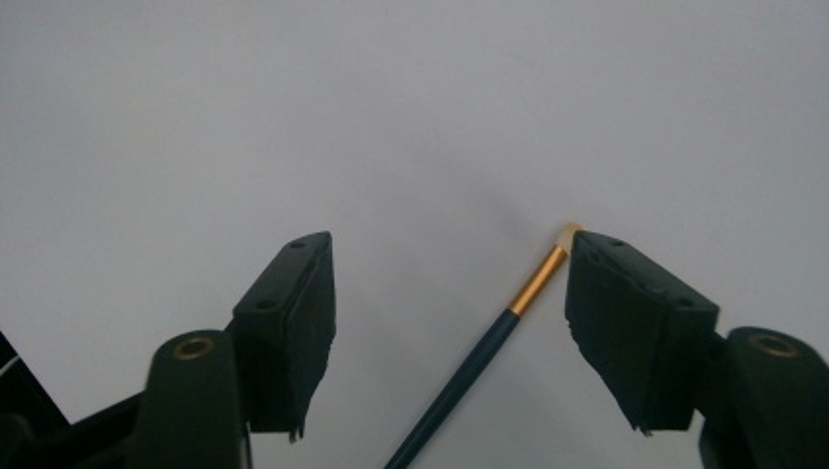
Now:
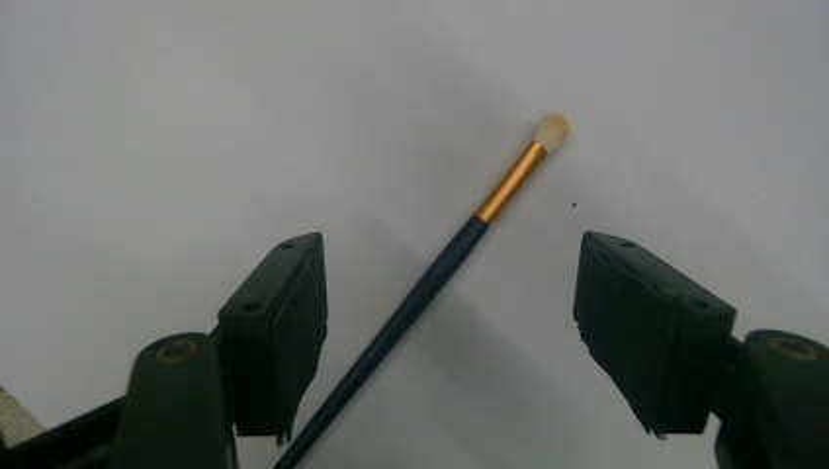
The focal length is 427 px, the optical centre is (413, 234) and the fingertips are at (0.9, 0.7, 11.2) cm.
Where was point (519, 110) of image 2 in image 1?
[541, 219]
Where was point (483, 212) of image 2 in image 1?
[515, 306]
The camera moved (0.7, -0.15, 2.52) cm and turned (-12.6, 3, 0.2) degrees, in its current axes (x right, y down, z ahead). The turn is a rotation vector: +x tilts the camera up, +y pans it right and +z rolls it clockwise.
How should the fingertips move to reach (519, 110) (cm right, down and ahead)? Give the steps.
Match in image 1: (541, 219)
Lens distortion: small
Without the rotation = (541, 219) rotated by (12.6, -3, -0.2) degrees = (520, 123)
Parallax in y = 123 − 110 = 13 px
Pixels from centre = 123 − 234 = -111 px
Depth = (focal length × move down − pixels from centre × move ahead) / parallax = (427 × (-0.15) − (-111) × 2.52) / 13 = (-64.05 − (-279.72)) / 13 = 215.67 / 13 = 16.6 cm
Right of the camera = (x − centre x) × depth / focal length = (519 − 413) × 16.6 / 427 = 4.1 cm
Down from the camera = (y − centre y) × depth / focal length = (110 − 234) × 16.6 / 427 = -4.8 cm
From the fingertips = (right, down, depth) − fingertips = (4.1, -4.8, 16.6) − (0.9, 0.7, 11.2) = (3.2, -5.5, 5.4) cm
Would closing now pinch that exact spot? no
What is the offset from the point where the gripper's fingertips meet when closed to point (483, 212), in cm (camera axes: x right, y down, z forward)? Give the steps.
Match in image 1: (515, 306)
Lens distortion: small
Without the rotation = (515, 306) rotated by (12.6, -3, -0.2) degrees = (491, 211)
Parallax in x = 491 − 483 = 8 px, too small to triangulate
Depth ≈ 14.8 cm
Right of the camera = (x − centre x) × depth / focal length = (483 − 413) × 14.8 / 427 = 2.4 cm
Down from the camera = (y − centre y) × depth / focal length = (212 − 234) × 14.8 / 427 = -0.8 cm
From the fingertips = (right, down, depth) − fingertips = (2.4, -0.8, 14.8) − (0.9, 0.7, 11.2) = (1.5, -1.5, 3.6) cm
Would closing now pinch that exact spot? no
